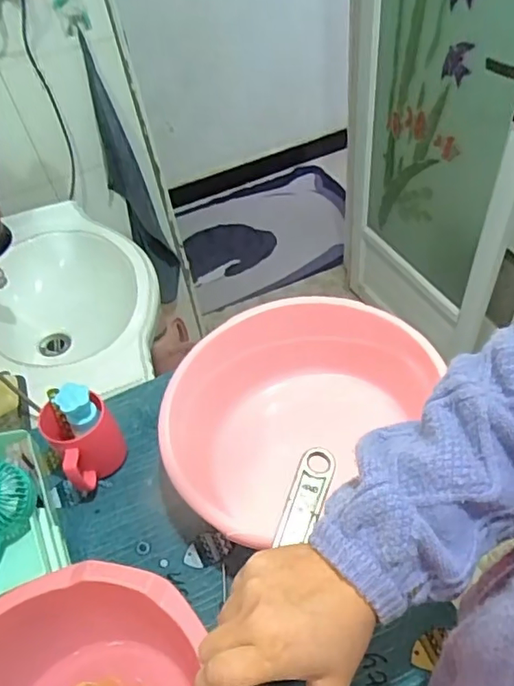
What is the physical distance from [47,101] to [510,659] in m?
1.307

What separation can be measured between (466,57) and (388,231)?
53.7cm

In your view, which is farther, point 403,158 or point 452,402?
point 403,158

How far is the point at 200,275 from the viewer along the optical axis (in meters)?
2.267

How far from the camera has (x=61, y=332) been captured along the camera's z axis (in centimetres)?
111.4

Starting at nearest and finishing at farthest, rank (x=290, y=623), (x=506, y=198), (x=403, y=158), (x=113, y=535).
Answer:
(x=290, y=623)
(x=113, y=535)
(x=506, y=198)
(x=403, y=158)

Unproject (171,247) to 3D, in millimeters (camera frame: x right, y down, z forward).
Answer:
(-222, -233, 1523)

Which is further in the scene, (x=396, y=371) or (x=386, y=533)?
(x=396, y=371)

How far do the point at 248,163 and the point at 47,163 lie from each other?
1.471 m

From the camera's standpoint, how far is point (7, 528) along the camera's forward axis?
1.793 feet

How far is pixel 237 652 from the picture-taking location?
0.898 feet

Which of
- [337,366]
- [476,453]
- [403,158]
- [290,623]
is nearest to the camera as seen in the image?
[290,623]

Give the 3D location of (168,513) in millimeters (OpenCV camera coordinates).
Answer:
(-111, 219, 660)

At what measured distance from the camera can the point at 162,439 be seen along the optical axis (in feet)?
1.940

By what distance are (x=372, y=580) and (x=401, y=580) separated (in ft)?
0.057

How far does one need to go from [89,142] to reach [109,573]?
1.067 metres

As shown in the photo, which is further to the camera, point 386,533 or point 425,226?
point 425,226

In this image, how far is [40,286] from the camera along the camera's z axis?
110.5 centimetres

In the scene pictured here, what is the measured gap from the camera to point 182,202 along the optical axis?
2.512 m

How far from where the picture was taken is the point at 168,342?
1537mm

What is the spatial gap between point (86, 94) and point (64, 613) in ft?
3.538

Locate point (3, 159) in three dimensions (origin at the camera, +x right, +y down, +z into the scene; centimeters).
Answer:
(-52.9, -36.5, 125.9)

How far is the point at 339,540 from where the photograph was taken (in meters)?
0.304
